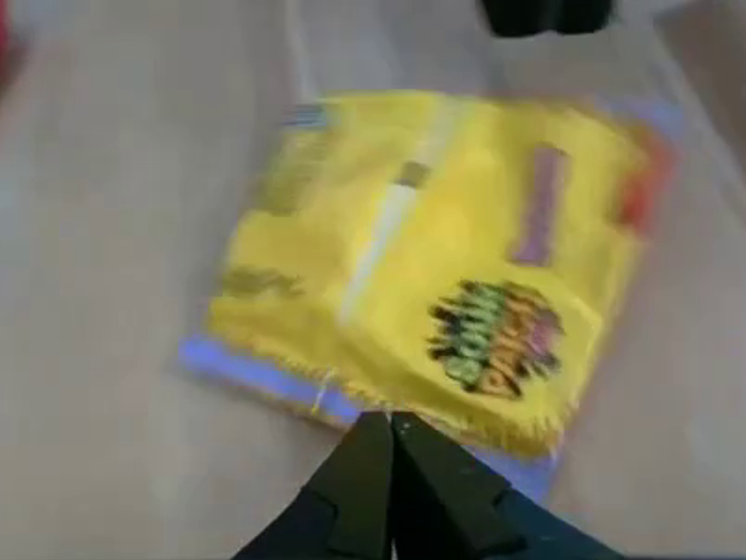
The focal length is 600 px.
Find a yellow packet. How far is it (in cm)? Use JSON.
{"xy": [438, 260], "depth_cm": 11.9}
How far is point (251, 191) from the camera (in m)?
0.155
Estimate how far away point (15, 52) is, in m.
0.219
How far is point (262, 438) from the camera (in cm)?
12.6
